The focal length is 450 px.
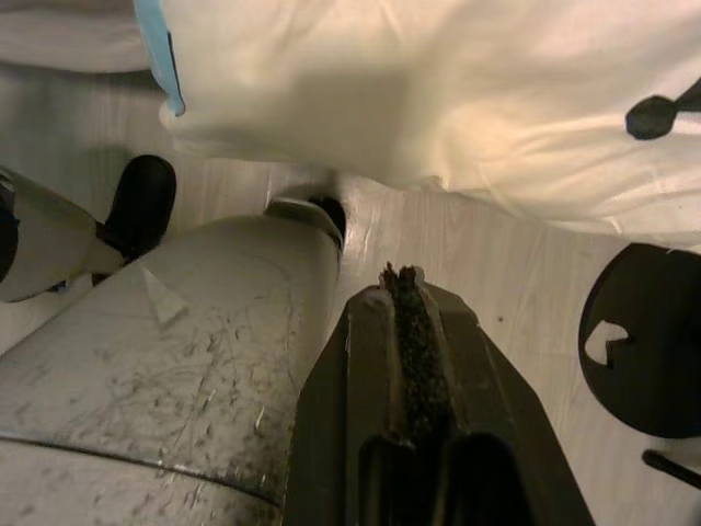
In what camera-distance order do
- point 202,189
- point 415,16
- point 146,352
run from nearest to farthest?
point 146,352 → point 415,16 → point 202,189

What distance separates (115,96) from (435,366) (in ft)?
2.29

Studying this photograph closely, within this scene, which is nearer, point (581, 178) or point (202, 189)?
point (581, 178)

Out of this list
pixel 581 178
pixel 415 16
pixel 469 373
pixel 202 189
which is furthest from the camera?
pixel 202 189

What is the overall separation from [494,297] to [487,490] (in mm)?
676

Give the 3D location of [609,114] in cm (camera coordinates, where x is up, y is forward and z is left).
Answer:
(6.3, 19.2, -11.4)

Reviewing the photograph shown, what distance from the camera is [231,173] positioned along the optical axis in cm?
65.1

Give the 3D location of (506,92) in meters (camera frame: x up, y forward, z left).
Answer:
(0.069, 0.183, -0.066)

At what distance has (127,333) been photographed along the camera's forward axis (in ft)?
0.35

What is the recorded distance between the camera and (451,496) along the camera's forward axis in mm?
63

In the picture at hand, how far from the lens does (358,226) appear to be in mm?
670

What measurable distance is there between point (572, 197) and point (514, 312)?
0.52 metres

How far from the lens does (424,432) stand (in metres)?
0.06

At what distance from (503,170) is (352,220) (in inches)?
18.15

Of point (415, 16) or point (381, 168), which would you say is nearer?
point (415, 16)

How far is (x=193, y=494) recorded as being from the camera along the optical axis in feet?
0.27

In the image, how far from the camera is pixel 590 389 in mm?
737

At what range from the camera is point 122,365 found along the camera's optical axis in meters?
0.10

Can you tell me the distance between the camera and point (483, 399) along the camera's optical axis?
0.212 feet

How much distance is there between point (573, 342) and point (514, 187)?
60.6 centimetres

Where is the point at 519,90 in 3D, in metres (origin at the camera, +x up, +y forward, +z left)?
(0.070, 0.181, -0.070)

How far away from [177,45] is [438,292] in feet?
0.50

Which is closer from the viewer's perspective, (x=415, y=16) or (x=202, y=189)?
(x=415, y=16)
